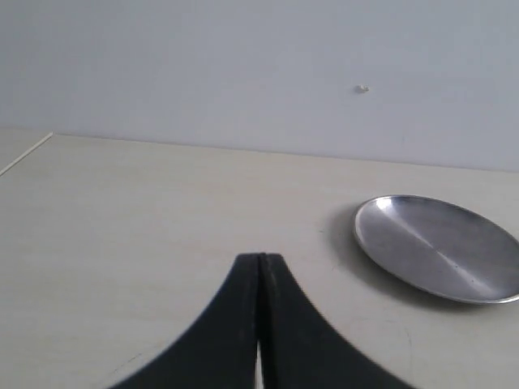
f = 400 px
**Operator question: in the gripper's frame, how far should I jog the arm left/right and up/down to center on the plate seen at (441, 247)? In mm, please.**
Go 221 mm to the right and 181 mm down.

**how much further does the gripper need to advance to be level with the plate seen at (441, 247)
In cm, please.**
Estimated 32.7 cm.

